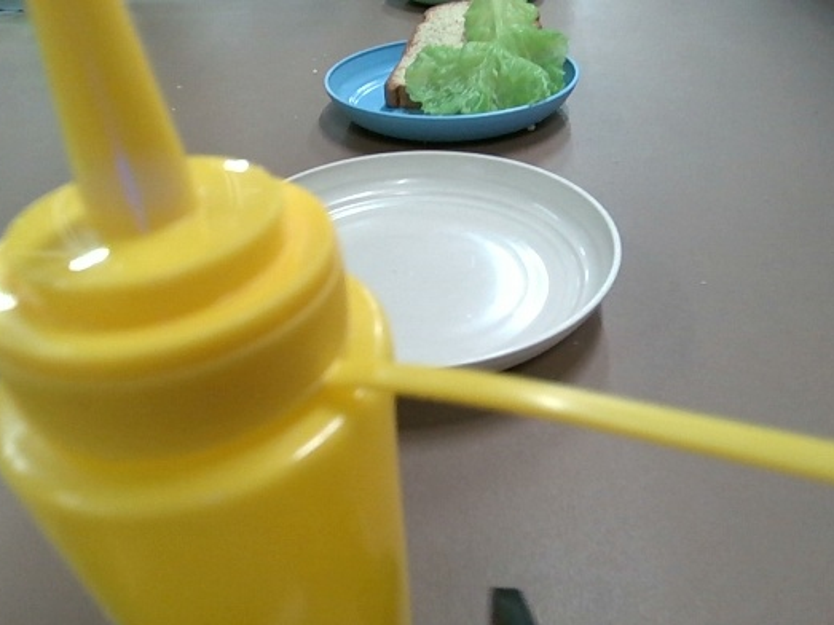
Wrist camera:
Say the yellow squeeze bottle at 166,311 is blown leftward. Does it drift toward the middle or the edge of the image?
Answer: the edge
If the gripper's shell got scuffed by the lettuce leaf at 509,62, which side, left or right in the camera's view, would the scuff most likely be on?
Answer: right
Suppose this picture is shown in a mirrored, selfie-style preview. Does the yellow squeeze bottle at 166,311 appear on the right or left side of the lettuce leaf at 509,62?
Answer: right
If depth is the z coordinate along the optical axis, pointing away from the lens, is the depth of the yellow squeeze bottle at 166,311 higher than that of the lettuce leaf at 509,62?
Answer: no
